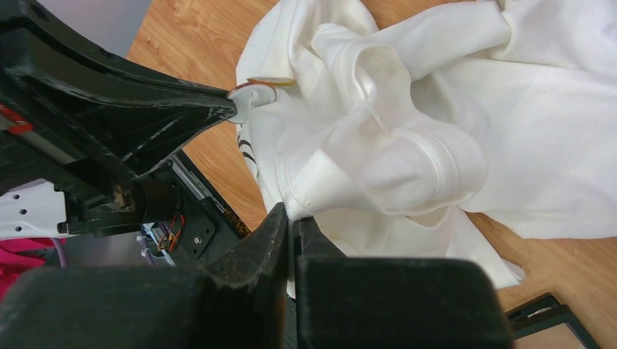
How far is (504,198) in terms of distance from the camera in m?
0.273

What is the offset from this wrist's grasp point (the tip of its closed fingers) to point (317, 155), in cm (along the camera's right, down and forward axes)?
(1.1, -2.5, -1.6)

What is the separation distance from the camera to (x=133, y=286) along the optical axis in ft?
0.106

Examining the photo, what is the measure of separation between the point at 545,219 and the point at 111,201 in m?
0.332

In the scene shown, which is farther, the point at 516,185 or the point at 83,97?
the point at 516,185

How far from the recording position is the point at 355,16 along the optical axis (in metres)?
0.313

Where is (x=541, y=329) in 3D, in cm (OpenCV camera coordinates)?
(19.0, 12.6, 24.9)

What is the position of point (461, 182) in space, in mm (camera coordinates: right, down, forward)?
(76, 5, 152)

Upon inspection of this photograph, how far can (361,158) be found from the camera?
143 millimetres

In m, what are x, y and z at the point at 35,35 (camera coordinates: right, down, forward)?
(-0.115, -0.058, 0.131)

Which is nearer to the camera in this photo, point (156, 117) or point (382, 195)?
point (382, 195)

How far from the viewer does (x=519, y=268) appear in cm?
27.2

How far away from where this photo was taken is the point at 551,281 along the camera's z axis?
0.859 feet

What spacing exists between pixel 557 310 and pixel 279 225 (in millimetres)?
266

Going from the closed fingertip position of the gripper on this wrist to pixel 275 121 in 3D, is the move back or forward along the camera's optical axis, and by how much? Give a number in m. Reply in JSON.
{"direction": "forward", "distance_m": 0.069}

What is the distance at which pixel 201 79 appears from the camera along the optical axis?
0.465 metres

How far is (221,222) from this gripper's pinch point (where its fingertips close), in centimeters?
31.5

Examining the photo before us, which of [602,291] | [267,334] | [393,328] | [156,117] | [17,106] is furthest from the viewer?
[602,291]

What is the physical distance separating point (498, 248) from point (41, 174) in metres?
0.336

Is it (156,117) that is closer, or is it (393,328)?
(393,328)

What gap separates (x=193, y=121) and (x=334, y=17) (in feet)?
0.640

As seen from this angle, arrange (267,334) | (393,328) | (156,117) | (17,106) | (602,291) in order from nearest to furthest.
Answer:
(393,328), (267,334), (17,106), (156,117), (602,291)

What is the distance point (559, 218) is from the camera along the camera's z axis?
0.853ft

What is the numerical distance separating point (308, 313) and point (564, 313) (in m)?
0.309

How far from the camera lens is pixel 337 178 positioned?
126 millimetres

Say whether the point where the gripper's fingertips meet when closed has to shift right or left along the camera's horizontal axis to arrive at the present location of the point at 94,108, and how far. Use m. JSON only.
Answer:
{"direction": "left", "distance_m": 0.100}

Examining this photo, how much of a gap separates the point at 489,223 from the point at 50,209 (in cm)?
45.2
